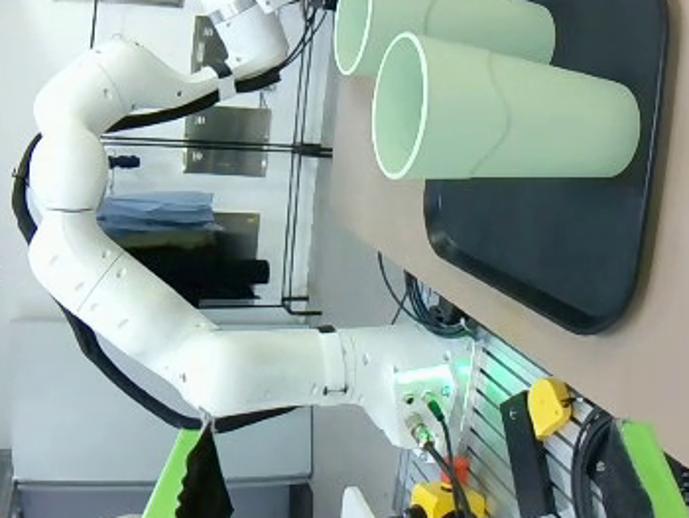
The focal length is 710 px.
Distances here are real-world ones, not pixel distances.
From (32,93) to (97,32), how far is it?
53.3 cm

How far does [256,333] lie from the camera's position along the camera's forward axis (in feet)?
3.06

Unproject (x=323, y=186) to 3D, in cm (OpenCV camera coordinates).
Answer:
(-13.0, -45.0, 441.6)

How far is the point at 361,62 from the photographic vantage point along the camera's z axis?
49.2 centimetres

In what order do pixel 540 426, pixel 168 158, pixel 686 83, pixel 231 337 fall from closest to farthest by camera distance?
pixel 686 83
pixel 540 426
pixel 231 337
pixel 168 158

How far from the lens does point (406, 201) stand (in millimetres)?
828

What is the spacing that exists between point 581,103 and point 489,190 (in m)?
0.21

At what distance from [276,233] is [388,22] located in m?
4.01

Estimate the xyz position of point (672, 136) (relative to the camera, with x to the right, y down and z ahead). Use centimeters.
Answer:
(20.0, -7.5, 40.3)

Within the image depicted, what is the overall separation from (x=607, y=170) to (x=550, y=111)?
0.230 feet

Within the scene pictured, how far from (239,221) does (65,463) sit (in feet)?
6.48

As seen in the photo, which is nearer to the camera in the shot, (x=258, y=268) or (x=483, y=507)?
(x=483, y=507)

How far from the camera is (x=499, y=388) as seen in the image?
89.3cm

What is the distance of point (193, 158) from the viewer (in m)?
4.22

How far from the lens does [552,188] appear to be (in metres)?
0.53

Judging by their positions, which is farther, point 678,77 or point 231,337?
point 231,337

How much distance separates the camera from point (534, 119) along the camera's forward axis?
40.0 cm

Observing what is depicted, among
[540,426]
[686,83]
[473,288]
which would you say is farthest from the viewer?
[540,426]

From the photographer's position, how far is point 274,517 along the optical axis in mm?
5084

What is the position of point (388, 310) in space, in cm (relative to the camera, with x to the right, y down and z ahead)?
(20.7, 24.1, 335.3)

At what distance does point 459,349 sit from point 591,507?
1.075 ft

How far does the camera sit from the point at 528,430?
2.613 feet

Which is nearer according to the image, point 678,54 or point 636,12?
point 678,54
